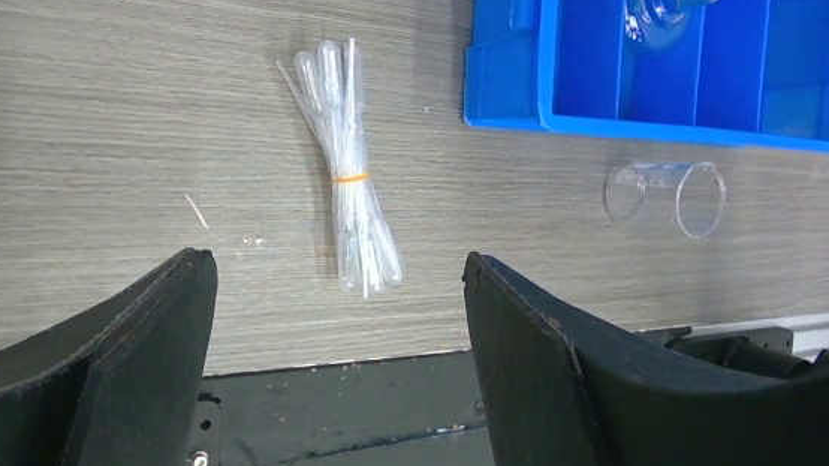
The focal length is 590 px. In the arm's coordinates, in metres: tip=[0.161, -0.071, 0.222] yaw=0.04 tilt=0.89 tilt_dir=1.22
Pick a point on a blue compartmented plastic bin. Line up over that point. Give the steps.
Blue compartmented plastic bin: pixel (551, 66)
Spot straight below the gripper: (185, 195)
Gap right in the image: about 0.194 m
Gap up in the image: about 0.074 m
Image right, in the arm's axes = (cos(yaw), sin(yaw)) = (cos(0.04), sin(0.04)) = (0.999, 0.040)
Image up, in the arm's axes = (-sin(yaw), cos(yaw)) = (-0.040, 0.999)
Move = gap right * image right + gap up * image up = 0.194 * (0.999, 0.040) + 0.074 * (-0.040, 0.999) = (0.191, 0.082) m
Goal = tip + move = (0.161, -0.071) + (0.191, 0.082) = (0.352, 0.011) m
Length of the move = sqrt(0.191^2 + 0.082^2) = 0.208 m
Already lined up (within 0.02 m)? 0.208 >= 0.02, so no
